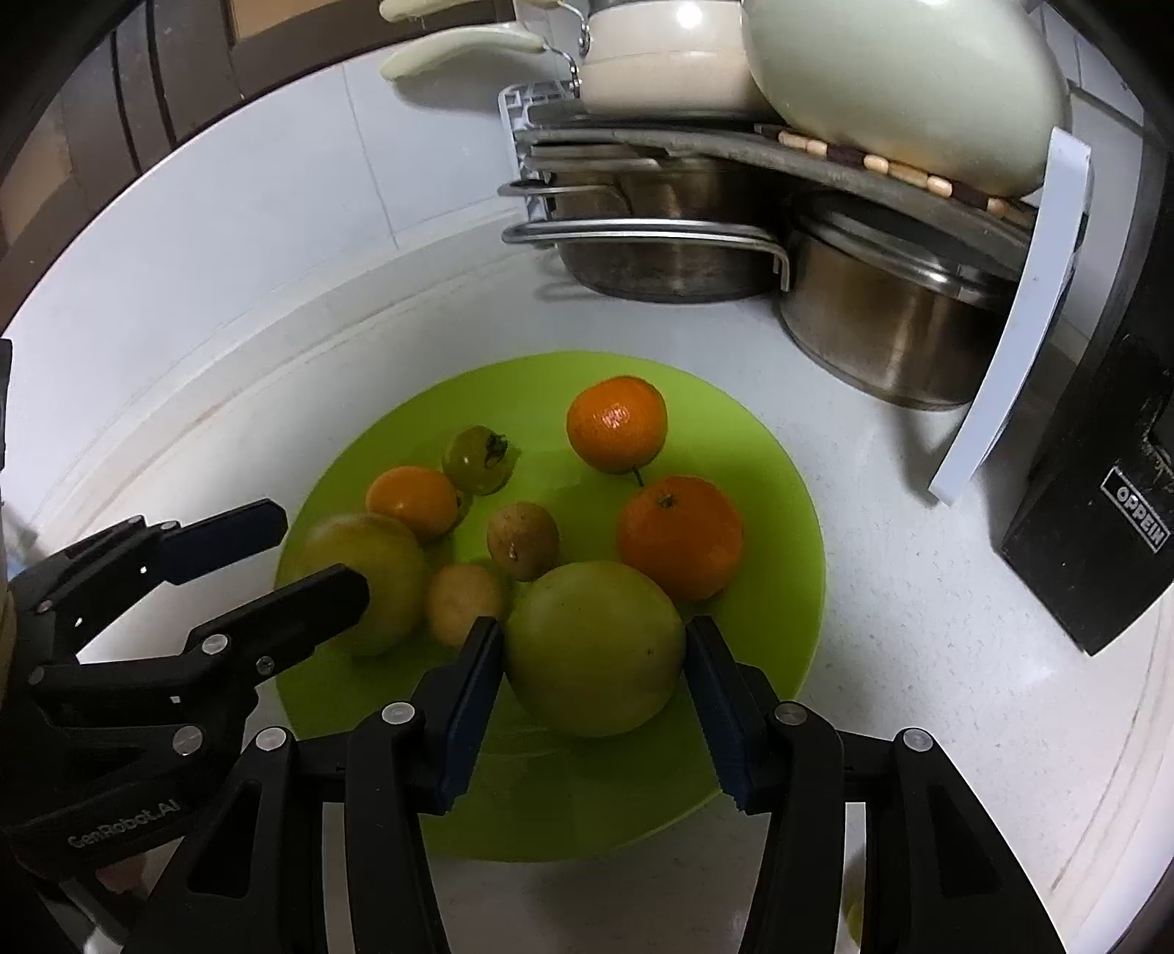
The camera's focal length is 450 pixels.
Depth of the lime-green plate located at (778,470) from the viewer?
162 millimeters.
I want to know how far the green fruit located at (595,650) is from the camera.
102 millimeters.
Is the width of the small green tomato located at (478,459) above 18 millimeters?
Yes.
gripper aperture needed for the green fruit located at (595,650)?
45 millimeters.
